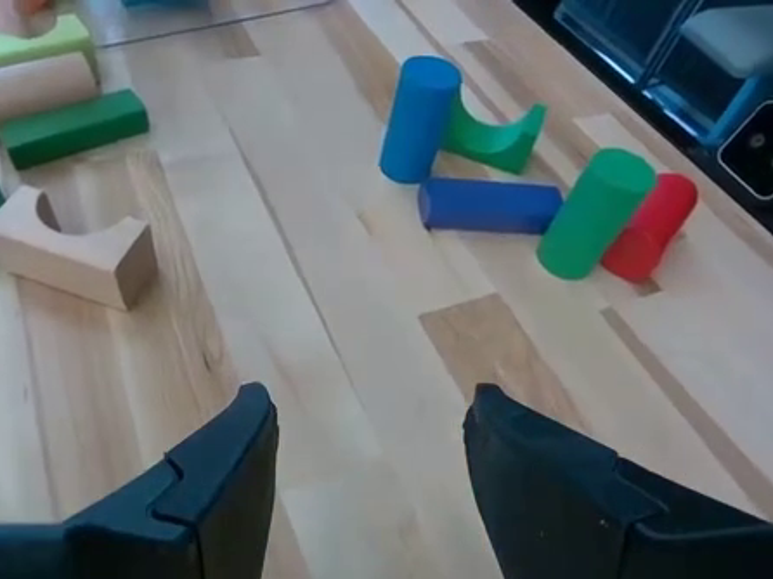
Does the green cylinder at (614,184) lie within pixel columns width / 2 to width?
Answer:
yes
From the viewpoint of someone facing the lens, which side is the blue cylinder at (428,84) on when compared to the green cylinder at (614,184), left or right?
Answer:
right
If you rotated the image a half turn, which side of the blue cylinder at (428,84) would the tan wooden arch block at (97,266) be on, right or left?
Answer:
right
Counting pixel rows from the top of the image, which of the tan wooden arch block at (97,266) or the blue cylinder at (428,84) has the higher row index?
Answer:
the tan wooden arch block
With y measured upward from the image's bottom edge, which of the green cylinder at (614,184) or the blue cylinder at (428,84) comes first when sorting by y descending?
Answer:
the blue cylinder
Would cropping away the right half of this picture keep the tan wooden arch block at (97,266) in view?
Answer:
yes
